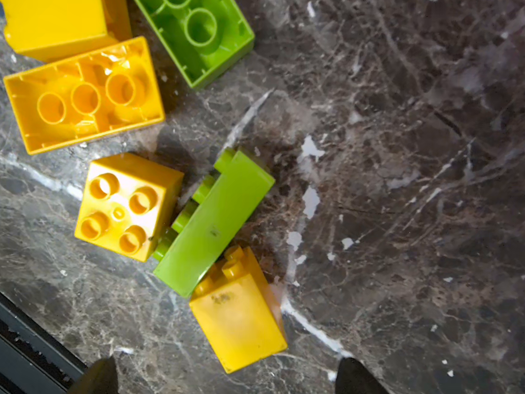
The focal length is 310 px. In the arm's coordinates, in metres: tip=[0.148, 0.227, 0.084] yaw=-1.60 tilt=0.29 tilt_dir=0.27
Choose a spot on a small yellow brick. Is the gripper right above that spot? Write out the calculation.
Small yellow brick: pixel (237, 314)
Spot straight below the gripper: (229, 300)
Gap right in the picture ≈ 0.004 m
Gap up in the picture ≈ -0.006 m
Picture right, in the arm's axes = (cos(yaw), sin(yaw)) = (cos(-1.60), sin(-1.60)) = (-0.029, -1.000)
Picture up, in the arm's axes = (-sin(yaw), cos(yaw)) = (1.000, -0.029)
Move = gap right * picture right + gap up * picture up = 0.004 * (-0.029, -1.000) + (-0.006) * (1.000, -0.029) = (-0.006, -0.004) m
Goal = tip + move = (0.148, 0.227) + (-0.006, -0.004) = (0.142, 0.223) m
Length of the move = sqrt((-0.006)^2 + (-0.004)^2) = 0.007 m
Lined up (within 0.02 m)? 0.007 < 0.02, so yes
